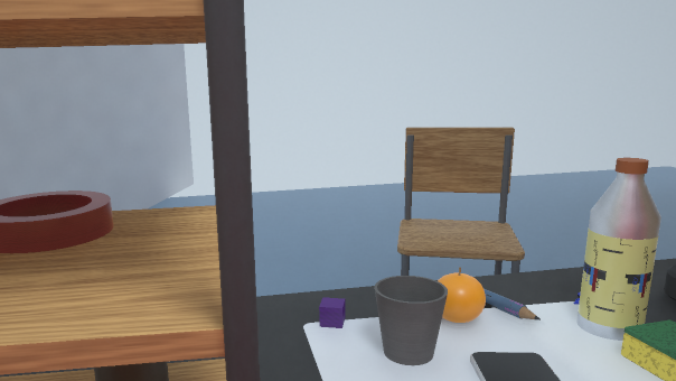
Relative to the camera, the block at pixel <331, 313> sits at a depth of 26.1 inches.
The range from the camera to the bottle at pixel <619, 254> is 24.9 inches.
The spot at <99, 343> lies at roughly 10.2 inches from the camera.
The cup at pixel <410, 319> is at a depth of 22.3 inches.
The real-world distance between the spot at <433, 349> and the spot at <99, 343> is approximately 16.2 inches.
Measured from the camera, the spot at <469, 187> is 92.5 inches away.
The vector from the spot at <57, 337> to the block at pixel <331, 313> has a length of 17.0 inches.
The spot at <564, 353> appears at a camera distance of 24.4 inches.
